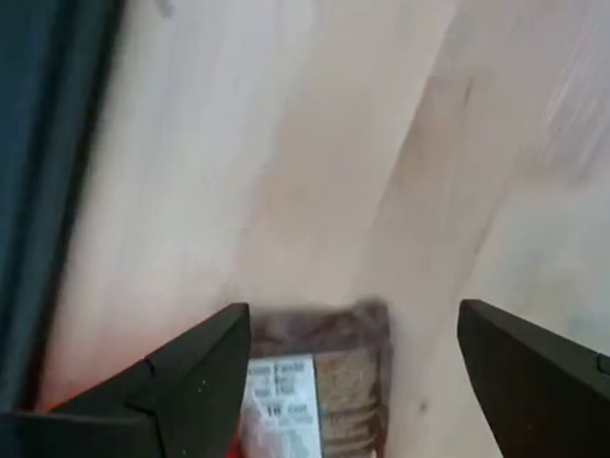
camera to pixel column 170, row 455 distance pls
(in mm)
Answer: 62
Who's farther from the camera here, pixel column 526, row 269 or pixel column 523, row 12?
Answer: pixel column 526, row 269
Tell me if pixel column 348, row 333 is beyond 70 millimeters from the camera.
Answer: Yes
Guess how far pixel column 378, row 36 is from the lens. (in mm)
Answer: 155
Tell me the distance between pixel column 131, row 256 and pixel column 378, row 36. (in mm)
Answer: 124
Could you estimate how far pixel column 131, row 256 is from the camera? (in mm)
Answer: 173
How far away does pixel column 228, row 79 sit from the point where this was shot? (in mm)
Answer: 158
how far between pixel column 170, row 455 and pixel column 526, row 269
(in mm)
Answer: 162
